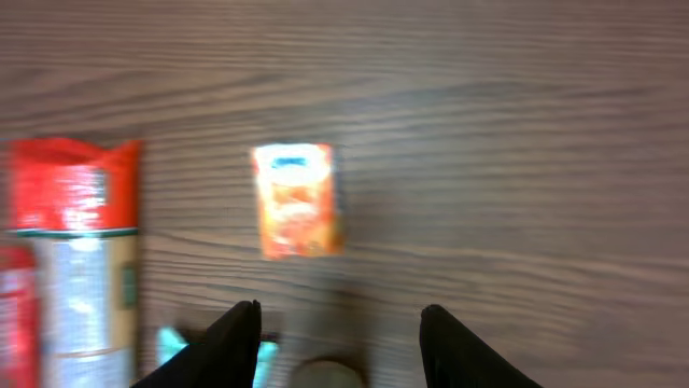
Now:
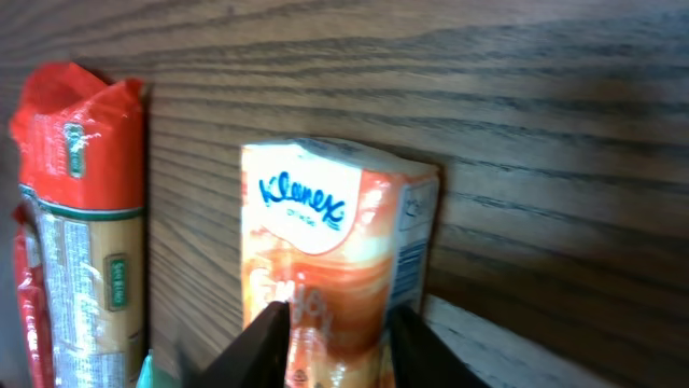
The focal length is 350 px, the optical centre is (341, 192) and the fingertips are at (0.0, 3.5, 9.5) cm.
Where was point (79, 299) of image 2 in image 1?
[90, 307]
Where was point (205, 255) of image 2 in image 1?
[202, 242]
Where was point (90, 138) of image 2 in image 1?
[113, 178]
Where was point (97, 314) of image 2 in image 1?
[108, 315]
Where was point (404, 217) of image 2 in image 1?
[334, 160]
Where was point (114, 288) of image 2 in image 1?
[125, 290]
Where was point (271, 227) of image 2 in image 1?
[277, 181]
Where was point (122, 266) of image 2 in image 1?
[128, 272]
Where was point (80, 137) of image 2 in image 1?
[104, 178]
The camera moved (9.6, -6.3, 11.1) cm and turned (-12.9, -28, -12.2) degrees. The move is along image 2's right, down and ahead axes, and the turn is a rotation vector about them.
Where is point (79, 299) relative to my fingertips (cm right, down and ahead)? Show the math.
In image 1: (90, 307)
Lens distortion: small
Without the rotation = (90, 307) rotated by (12.9, 28, 12.2) degrees = (291, 183)
Parallax in x = 291 - 79 = 212 px
Pixels from centre = 291 - 341 = -50 px
Depth = (focal length * move right - pixels from centre * move ahead) / parallax = (350 * 9.6 - (-50) * 11.1) / 212 = (3360 - (-555)) / 212 = 3915 / 212 = 18.5 cm
Right of the camera: about -14.0 cm
Down from the camera: about 5.7 cm
From the fingertips = (right, down, depth) - fingertips = (-14.0, 5.7, 18.5) - (0.0, 3.5, 9.5) = (-14.0, 2.2, 9.0) cm
Between the fingers? no
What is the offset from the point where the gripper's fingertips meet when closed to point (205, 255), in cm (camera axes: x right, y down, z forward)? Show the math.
In image 1: (202, 242)
Lens distortion: small
Without the rotation = (202, 242) rotated by (12.9, 28, 12.2) degrees = (381, 150)
Parallax in x = 381 - 205 = 176 px
Pixels from centre = 381 - 341 = 40 px
Depth = (focal length * move right - pixels from centre * move ahead) / parallax = (350 * 9.6 - 40 * 11.1) / 176 = (3360 - 444) / 176 = 2916 / 176 = 16.6 cm
Right of the camera = (x - centre x) * depth / focal length = (205 - 341) * 16.6 / 350 = -6.5 cm
Down from the camera = (y - centre y) * depth / focal length = (255 - 192) * 16.6 / 350 = 3.0 cm
From the fingertips = (right, down, depth) - fingertips = (-6.5, 3.0, 16.6) - (0.0, 3.5, 9.5) = (-6.5, -0.5, 7.1) cm
Between the fingers? no
